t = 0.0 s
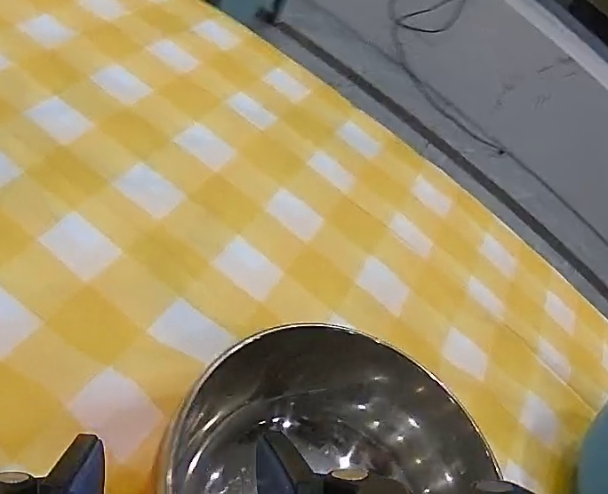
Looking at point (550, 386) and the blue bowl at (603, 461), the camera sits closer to the blue bowl at (603, 461).
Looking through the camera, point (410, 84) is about one hundred fifty-one centimetres away.
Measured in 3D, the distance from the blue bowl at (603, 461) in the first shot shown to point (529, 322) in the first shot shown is thirteen centimetres.
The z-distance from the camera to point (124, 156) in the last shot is thirty-three centimetres.
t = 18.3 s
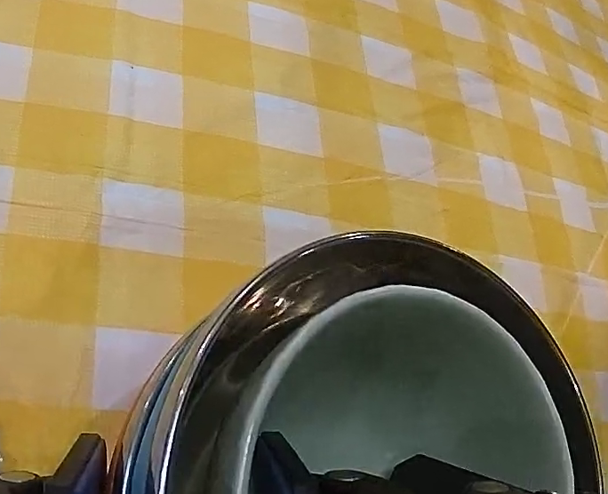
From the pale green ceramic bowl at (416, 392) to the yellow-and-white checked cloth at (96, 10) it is nineteen centimetres.
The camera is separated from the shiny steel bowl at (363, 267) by fifteen centimetres.
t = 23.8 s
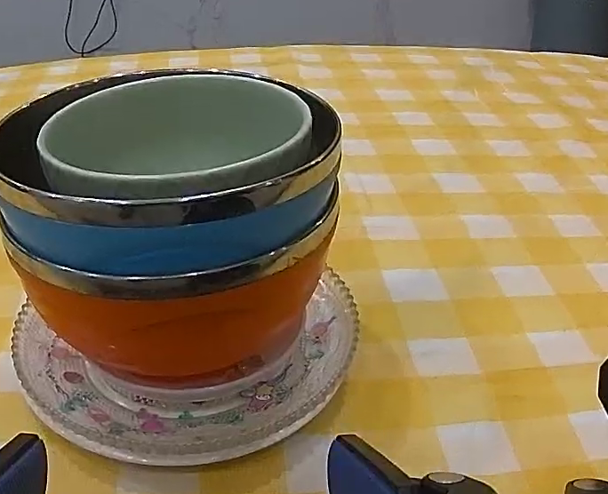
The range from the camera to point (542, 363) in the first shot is forty centimetres.
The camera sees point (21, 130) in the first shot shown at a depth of thirty-one centimetres.
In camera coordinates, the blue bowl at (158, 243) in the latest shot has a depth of sixteen centimetres.
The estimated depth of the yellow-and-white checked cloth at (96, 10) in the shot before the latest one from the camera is twenty-five centimetres.
